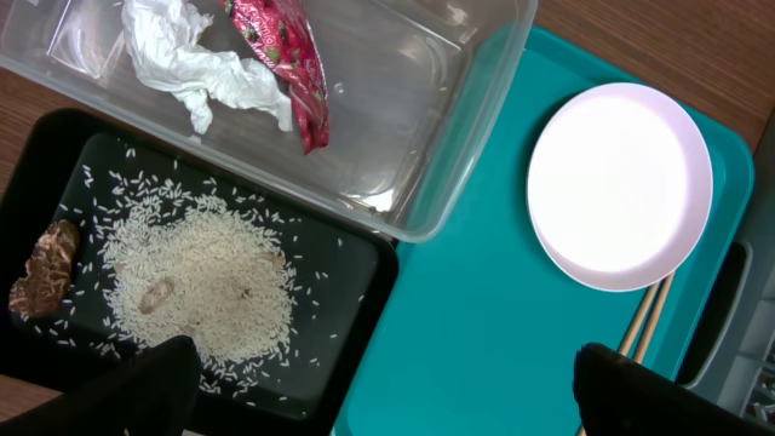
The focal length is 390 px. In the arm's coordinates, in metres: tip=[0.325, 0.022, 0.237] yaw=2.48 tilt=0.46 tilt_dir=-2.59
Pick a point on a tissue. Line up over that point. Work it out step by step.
Tissue: at (195, 61)
Spot straight below the gripper: (339, 250)
Offset right in the image ≈ -0.102 m
Offset up in the image ≈ 0.136 m
Image right, in the arm's axes = (cos(yaw), sin(yaw)) = (cos(2.48), sin(2.48)) = (-0.789, 0.614)
Image up, in the arm's axes = (-sin(yaw), cos(yaw)) = (-0.614, -0.789)
Move = offset right * image right + offset up * image up = -0.102 * (-0.789, 0.614) + 0.136 * (-0.614, -0.789) = (-0.003, -0.170) m
Goal = tip + move = (0.325, 0.022) + (-0.003, -0.170) = (0.322, -0.148) m
Distance to move = sqrt((-0.003)^2 + (-0.170)^2) = 0.170 m
Lined up to begin with (within 0.02 m)? 0.170 >= 0.02, so no
